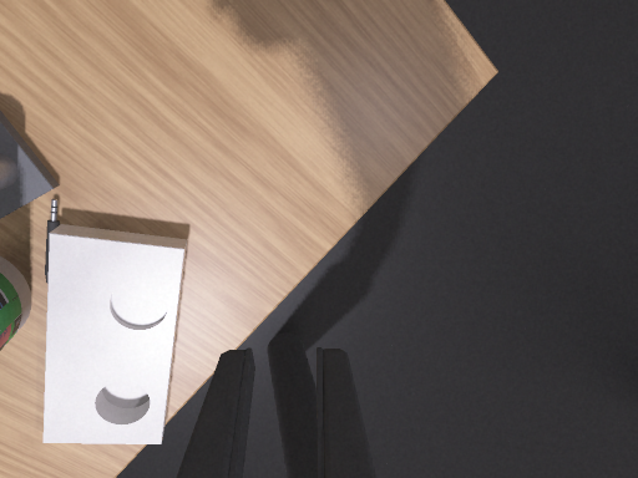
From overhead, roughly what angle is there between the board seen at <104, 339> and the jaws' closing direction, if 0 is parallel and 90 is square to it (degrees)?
78
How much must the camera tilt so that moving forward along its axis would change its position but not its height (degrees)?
69
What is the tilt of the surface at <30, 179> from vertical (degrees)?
90
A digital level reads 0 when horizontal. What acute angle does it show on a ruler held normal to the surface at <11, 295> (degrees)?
0
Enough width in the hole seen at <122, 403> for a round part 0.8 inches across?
Yep.
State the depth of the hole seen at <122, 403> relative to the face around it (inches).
0.7
